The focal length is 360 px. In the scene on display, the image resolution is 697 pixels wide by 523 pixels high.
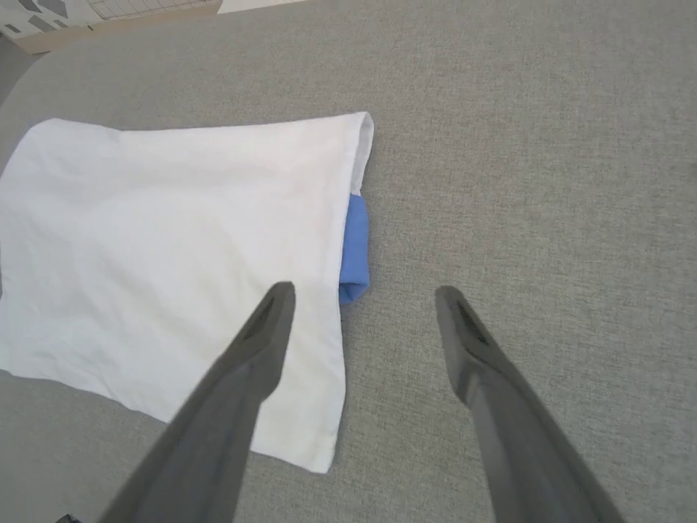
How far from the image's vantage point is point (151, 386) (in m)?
0.238

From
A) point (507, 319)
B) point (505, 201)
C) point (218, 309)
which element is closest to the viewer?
point (507, 319)

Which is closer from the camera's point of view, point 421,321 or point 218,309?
point 421,321

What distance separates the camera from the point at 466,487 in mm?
171

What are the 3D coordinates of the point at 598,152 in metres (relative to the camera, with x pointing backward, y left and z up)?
(-0.202, -0.145, 0.063)

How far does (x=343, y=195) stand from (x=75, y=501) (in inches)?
11.47

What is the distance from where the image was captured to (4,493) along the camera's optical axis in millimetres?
272

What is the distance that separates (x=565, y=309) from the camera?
0.590 ft

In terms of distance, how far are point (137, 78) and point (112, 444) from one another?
0.360m

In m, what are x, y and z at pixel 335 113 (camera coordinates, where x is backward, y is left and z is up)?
(-0.268, 0.009, 0.112)

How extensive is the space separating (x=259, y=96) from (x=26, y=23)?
156.4 cm

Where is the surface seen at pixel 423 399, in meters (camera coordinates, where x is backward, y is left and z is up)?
(-0.188, -0.040, -0.073)

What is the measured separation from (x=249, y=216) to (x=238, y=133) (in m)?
0.082

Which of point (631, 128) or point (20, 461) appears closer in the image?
point (631, 128)

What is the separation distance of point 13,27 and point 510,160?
6.091 ft

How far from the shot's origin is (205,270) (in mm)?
250

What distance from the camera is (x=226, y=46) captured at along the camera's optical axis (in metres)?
0.353

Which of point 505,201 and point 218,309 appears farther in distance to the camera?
point 218,309

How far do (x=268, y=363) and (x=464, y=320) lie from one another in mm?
51

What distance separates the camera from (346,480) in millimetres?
190

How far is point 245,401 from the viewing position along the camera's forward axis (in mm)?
73

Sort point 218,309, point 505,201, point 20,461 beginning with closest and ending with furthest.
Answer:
point 505,201
point 218,309
point 20,461

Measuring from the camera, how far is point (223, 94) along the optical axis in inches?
12.56
